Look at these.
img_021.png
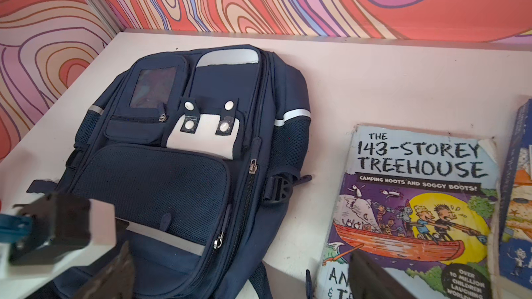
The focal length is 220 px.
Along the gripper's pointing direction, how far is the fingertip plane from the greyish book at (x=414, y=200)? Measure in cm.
12.5

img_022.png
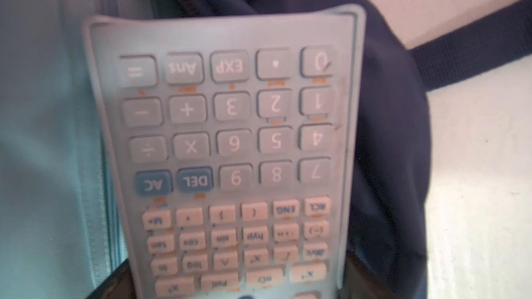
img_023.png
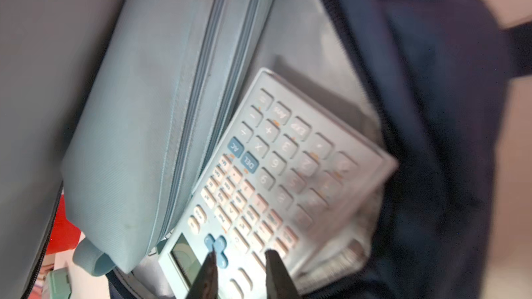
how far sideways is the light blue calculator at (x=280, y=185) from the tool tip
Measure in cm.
right: 1.8

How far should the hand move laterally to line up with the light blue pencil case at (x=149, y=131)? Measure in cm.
left: 5.8

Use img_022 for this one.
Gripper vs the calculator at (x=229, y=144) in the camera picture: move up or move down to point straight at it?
up

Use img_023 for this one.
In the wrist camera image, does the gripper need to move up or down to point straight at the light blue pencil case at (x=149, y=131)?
up

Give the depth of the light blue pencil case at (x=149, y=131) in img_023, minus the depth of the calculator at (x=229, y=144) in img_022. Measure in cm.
6.5

